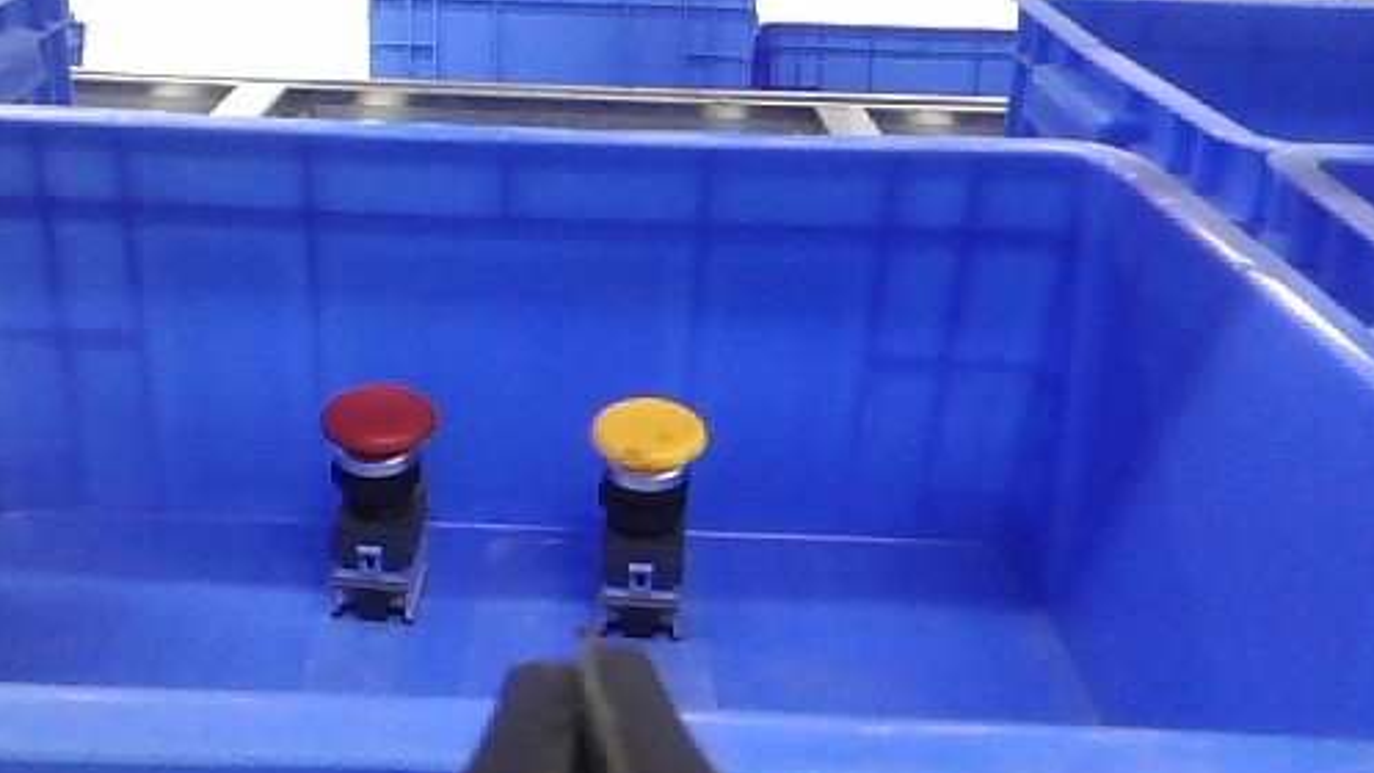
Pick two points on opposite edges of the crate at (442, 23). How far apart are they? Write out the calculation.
Physical span ≈ 34.5 cm
Opposite edges: (372, 22), (755, 35)
Apparent span = √((755 - 372)² + (35 - 22)²) = 383 px
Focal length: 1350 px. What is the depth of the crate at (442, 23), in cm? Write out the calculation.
Distance from the camera = focal length × physical span / apparent span = 1350 × 34.5 / 383 = 121.6 cm
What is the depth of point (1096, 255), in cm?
43.3
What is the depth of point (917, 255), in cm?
45.1
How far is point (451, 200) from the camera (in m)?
0.450
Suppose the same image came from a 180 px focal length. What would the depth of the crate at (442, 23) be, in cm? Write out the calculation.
Distance from the camera = focal length × physical span / apparent span = 180 × 34.5 / 383 = 16.2 cm
